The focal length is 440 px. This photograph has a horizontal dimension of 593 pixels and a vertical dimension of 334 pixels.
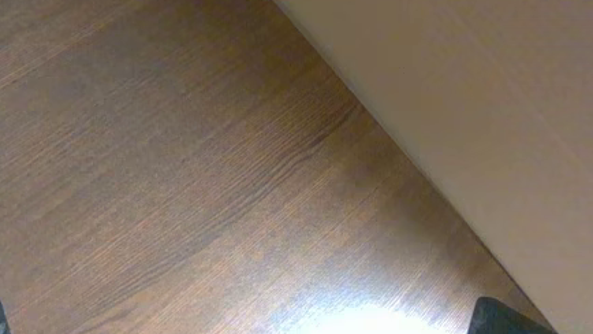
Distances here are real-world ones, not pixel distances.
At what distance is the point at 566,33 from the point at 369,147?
10.09 inches

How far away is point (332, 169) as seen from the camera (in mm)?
547

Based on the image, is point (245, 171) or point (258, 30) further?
point (258, 30)

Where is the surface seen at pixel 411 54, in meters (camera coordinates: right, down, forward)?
(0.117, -0.116, 0.470)

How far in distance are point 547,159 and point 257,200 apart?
0.285 meters

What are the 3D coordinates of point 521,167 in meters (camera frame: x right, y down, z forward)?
(0.216, 0.000, 0.460)

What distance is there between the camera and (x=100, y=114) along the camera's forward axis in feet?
1.543

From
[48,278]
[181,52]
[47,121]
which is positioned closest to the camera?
[48,278]

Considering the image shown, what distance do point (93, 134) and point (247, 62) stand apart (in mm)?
205

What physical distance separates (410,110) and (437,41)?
0.333ft

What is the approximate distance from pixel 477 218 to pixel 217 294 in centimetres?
31.8

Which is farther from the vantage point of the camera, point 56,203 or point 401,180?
point 401,180

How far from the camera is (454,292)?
0.557 metres

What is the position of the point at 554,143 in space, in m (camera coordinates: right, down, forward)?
(0.224, -0.021, 0.417)

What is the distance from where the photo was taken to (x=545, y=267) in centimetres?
52.3

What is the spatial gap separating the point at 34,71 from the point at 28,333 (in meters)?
0.274

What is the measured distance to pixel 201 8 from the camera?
1.784 ft

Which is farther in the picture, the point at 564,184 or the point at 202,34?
the point at 202,34

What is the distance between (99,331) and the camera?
41.9cm

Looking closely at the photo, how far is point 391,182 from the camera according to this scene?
0.567 m

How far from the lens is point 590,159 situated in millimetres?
400

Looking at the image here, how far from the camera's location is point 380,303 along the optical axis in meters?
0.523

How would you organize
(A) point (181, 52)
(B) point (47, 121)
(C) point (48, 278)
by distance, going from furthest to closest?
1. (A) point (181, 52)
2. (B) point (47, 121)
3. (C) point (48, 278)
